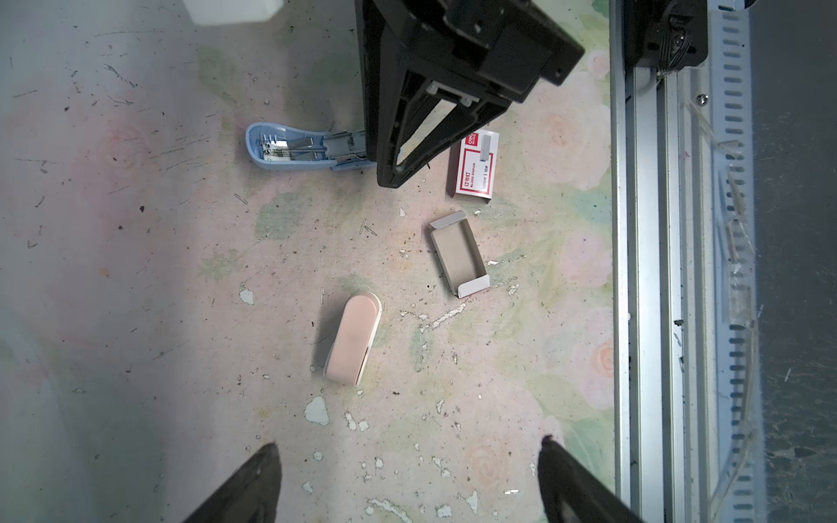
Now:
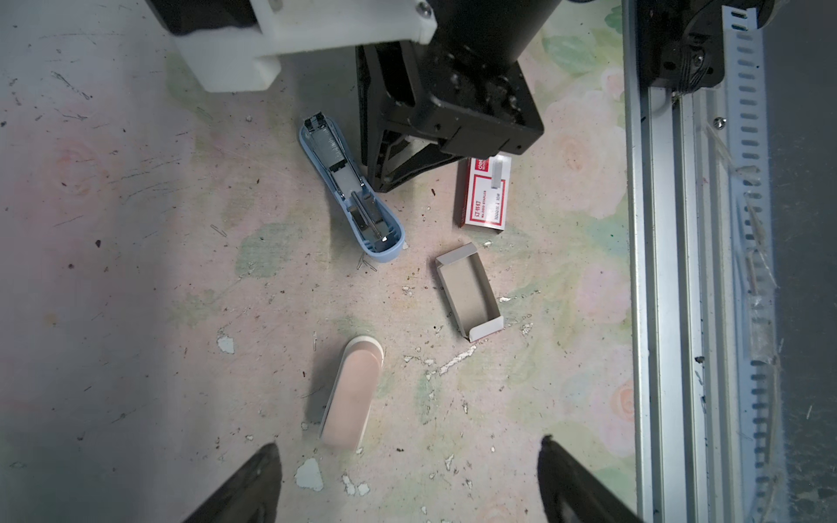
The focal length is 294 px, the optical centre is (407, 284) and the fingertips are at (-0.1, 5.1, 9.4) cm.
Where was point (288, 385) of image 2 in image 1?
[299, 332]
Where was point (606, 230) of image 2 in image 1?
[589, 201]
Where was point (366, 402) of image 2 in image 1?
[364, 344]
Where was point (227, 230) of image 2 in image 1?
[248, 198]
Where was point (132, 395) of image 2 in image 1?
[169, 337]
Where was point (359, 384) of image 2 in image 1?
[359, 326]
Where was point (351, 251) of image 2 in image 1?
[354, 217]
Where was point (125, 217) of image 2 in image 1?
[163, 187]
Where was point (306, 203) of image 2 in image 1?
[316, 175]
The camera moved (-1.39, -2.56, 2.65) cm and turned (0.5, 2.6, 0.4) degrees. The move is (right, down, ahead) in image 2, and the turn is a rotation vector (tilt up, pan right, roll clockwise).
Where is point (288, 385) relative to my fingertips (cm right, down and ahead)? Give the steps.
Match in image 1: (299, 332)
Lens distortion: small, but non-square pixels can throw off triangulation
Estimated depth ≈ 20.0 cm
Right of the camera ≈ -8.1 cm
Down from the camera ≈ 6.4 cm
Offset = (right, down, depth) - fingertips = (-8.1, 6.4, 20.0) - (-0.1, 5.1, 9.4) = (-8.0, 1.3, 10.6) cm
Between the fingers? no
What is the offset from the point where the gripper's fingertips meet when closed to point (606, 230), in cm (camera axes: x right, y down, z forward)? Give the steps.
Match in image 1: (589, 201)
Lens distortion: small
Corrected for the turn = (589, 201) rotated by (-0.5, -2.6, -0.4) degrees = (570, 205)
Disparity in x = 570 - 606 = -36 px
Pixels from centre = 570 - 407 = 163 px
Depth = (focal length * move right - pixels from centre * move ahead) / disparity = (294 * (-1.39) - 163 * 2.65) / (-36) = (-408.66 - 431.95) / (-36) = -840.61 / (-36) = 23.4 cm
Right of the camera ≈ 15.9 cm
Down from the camera ≈ -4.0 cm
Offset = (right, down, depth) - fingertips = (15.9, -4.0, 23.4) - (-0.1, 5.1, 9.4) = (16.0, -9.1, 14.0) cm
Between the fingers? no
